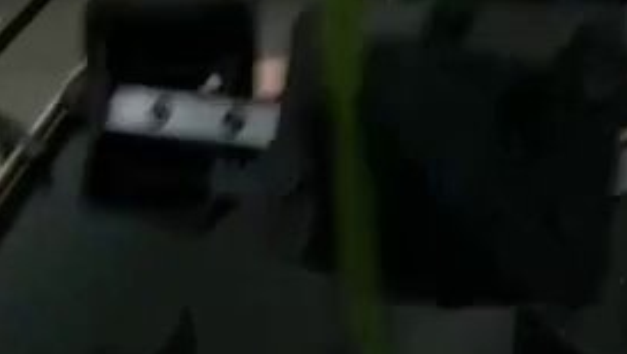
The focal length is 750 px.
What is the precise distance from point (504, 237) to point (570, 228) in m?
0.018

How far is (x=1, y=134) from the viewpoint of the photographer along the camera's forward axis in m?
0.803

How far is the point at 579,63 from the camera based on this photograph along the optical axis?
0.152 m

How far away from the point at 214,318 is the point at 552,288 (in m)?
0.520

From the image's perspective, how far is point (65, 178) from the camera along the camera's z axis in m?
0.780

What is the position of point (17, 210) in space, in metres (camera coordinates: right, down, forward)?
(-0.298, 0.034, 0.737)

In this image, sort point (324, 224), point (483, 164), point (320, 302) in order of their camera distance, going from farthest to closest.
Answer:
point (320, 302), point (324, 224), point (483, 164)

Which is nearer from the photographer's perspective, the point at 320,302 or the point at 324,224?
the point at 324,224

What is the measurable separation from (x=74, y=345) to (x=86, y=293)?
60 millimetres

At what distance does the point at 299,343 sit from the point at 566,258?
492mm

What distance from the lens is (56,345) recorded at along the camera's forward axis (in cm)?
60.8

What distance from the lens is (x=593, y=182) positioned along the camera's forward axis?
15.0 cm

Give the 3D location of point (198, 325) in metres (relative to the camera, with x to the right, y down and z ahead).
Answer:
(-0.099, 0.128, 0.632)

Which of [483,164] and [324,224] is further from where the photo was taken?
[324,224]

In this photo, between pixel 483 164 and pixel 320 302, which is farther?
pixel 320 302

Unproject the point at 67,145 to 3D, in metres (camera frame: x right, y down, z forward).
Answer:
(-0.275, -0.034, 0.825)

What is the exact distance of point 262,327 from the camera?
0.633m

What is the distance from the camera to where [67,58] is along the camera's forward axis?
270.5cm

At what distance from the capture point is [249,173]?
0.637 ft

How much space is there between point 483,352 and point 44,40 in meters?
2.558

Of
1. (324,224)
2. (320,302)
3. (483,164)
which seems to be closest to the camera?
(483,164)

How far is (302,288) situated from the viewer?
671 millimetres

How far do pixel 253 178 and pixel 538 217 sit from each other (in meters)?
0.076
